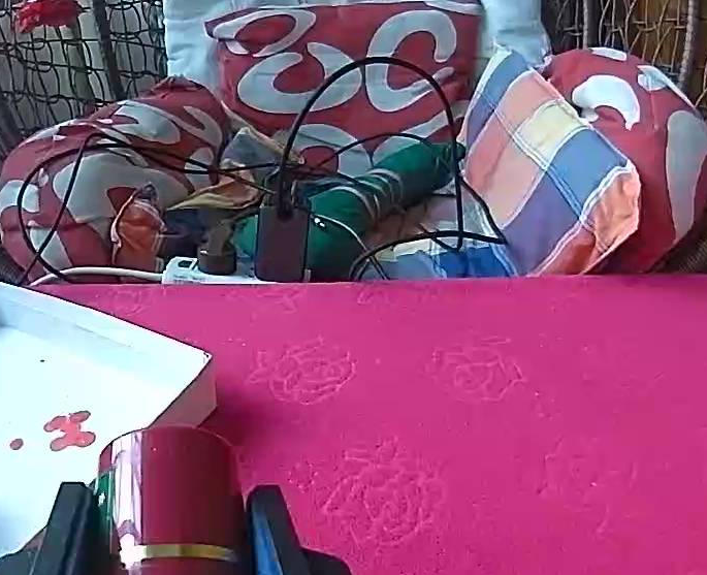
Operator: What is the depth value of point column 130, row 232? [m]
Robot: 0.552
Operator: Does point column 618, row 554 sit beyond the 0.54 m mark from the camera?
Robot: No.
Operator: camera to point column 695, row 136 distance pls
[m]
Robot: 0.460
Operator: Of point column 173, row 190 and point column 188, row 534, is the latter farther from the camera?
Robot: No.
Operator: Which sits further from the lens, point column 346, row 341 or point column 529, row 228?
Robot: point column 529, row 228
